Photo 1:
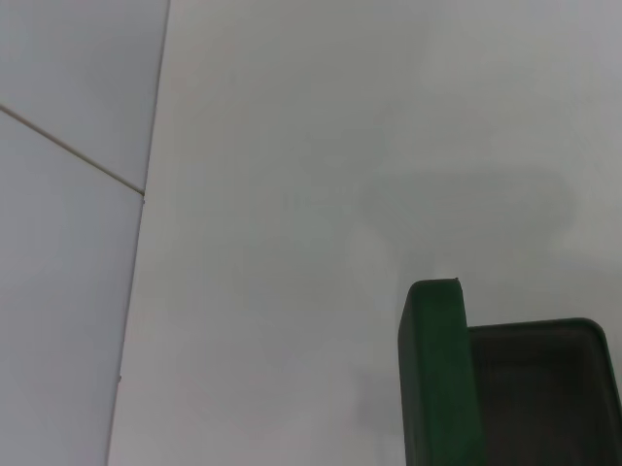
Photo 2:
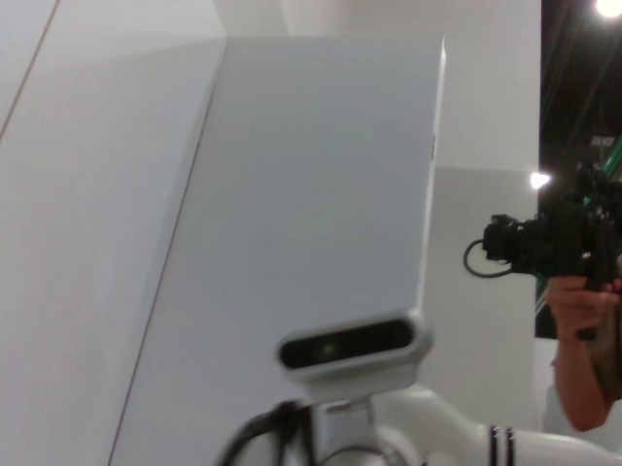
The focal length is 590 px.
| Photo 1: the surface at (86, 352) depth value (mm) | 441 |
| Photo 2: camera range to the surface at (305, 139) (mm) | 967 |
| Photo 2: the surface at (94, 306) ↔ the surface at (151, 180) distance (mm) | 209 |
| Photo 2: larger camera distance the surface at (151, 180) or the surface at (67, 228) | surface at (151, 180) |
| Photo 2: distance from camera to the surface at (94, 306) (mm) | 740 |
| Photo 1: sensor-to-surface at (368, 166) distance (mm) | 444 |
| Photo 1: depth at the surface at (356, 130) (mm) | 458 |
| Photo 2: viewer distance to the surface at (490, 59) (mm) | 2236 |
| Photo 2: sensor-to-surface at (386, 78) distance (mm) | 992 |
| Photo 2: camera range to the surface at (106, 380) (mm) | 776 |
